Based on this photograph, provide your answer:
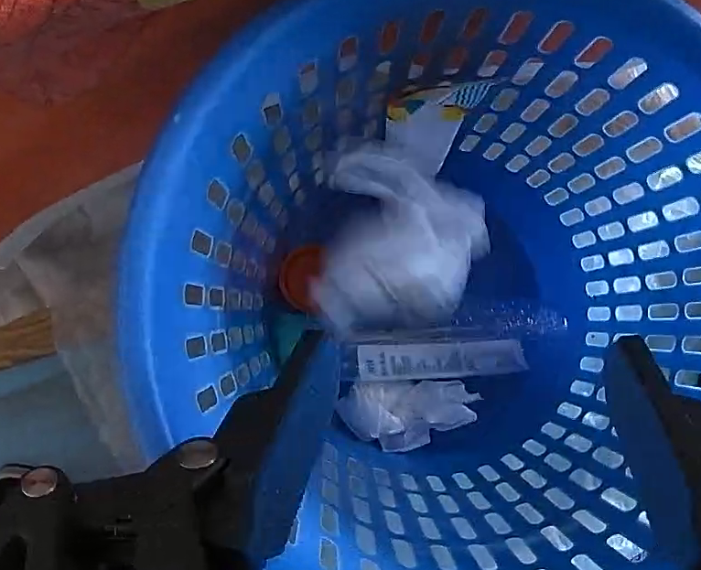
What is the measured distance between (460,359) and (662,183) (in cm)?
19.0

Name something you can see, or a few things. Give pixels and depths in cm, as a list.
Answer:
- blue basket (695, 64): 17.5 cm

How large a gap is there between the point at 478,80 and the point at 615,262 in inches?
5.68

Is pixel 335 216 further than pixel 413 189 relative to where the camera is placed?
Yes

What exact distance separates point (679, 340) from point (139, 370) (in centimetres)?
24.7

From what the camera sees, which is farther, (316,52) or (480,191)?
(480,191)

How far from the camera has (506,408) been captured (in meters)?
0.370

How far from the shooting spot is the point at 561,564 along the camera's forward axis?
8.06 inches

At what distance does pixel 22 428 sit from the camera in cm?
39.0

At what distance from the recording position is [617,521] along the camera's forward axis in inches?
8.44

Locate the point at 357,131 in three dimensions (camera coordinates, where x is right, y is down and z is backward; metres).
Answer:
(0.003, -0.081, -0.293)

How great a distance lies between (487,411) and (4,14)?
0.354m

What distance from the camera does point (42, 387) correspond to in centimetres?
39.7

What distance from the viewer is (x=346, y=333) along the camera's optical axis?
0.387 metres

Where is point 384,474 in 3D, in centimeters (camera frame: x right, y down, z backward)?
(1.7, 11.4, -32.7)

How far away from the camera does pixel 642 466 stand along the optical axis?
0.087m

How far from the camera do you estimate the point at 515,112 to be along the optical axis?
0.278m

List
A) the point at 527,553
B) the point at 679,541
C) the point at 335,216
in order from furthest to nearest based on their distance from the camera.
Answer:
1. the point at 335,216
2. the point at 527,553
3. the point at 679,541
